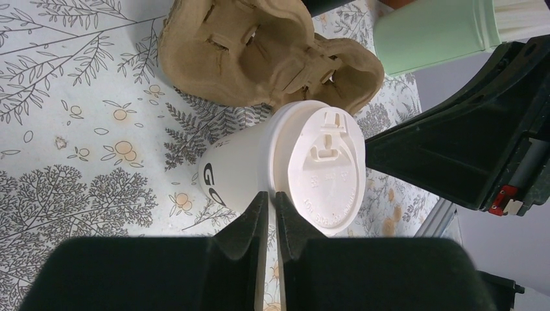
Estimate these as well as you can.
How far would the fingers have to move in a straight line to touch the cup at (296, 155)? Answer in cm. 2.4 cm
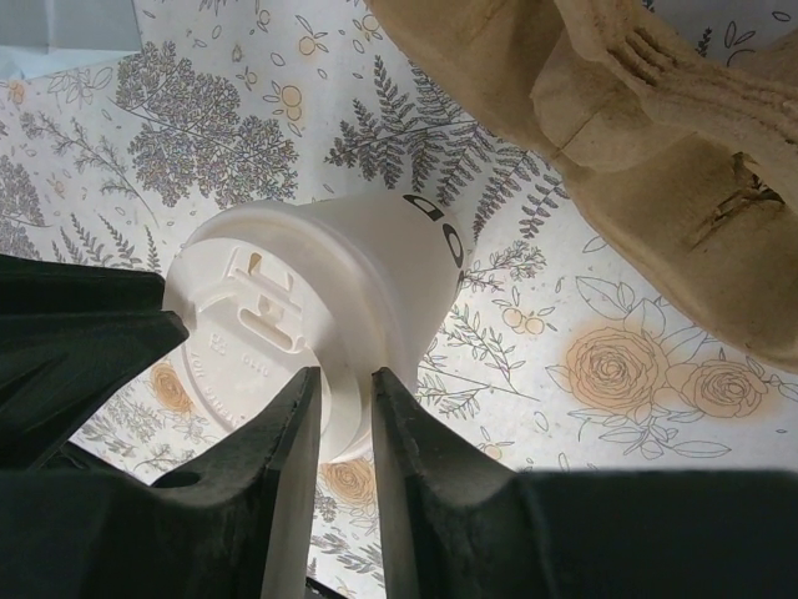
How far would the fingers have to move in a straight line to touch the cup at (314, 283)? Answer in cm. 2.7 cm
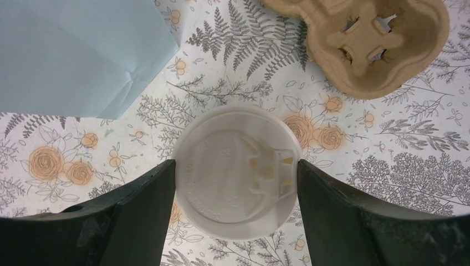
How far would the fingers have to move in a straight line to touch the brown moulded pulp tray at (369, 56)? Answer in cm. 20.7 cm
